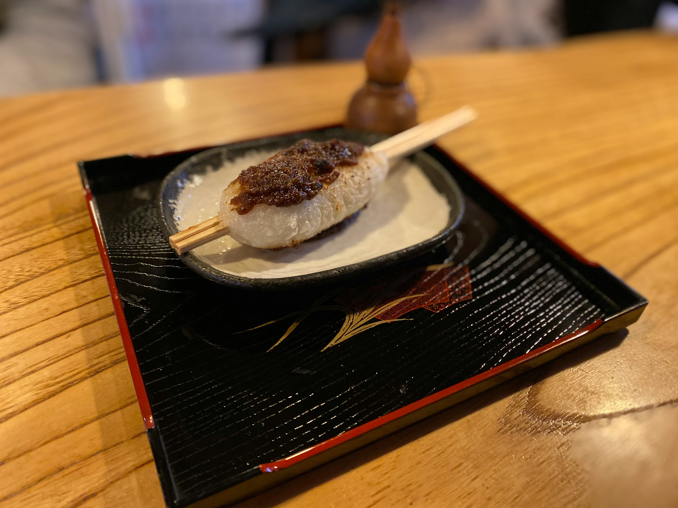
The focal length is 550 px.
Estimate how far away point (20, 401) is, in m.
0.216
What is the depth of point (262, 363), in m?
0.234
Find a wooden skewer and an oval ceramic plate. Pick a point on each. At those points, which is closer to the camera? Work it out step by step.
Wooden skewer: at (386, 146), depth ≈ 32.3 cm
Oval ceramic plate: at (329, 256), depth ≈ 27.8 cm
Depths: 27.8 < 32.3
Answer: oval ceramic plate
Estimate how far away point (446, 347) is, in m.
0.250
